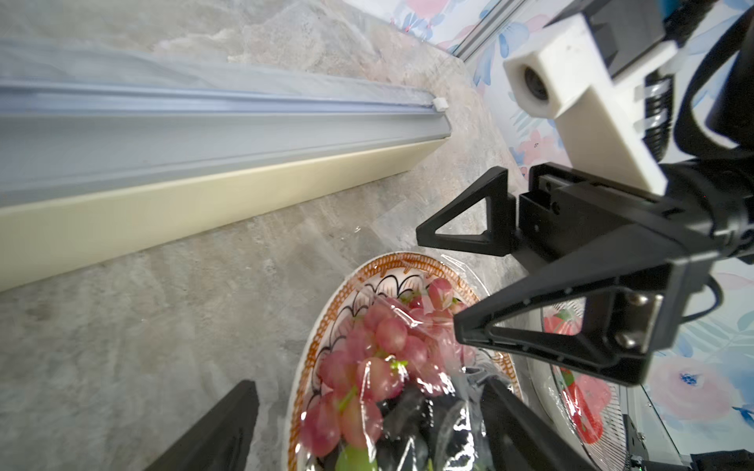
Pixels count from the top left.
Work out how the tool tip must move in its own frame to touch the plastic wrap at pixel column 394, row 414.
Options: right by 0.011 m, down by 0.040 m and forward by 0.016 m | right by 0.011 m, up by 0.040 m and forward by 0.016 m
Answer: right by 0.011 m, down by 0.040 m and forward by 0.016 m
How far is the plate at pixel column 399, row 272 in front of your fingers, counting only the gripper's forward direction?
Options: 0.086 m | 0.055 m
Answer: 0.086 m
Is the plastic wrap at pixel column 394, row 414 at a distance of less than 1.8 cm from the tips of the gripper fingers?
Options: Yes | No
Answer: No
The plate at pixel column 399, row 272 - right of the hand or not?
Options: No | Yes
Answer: Yes
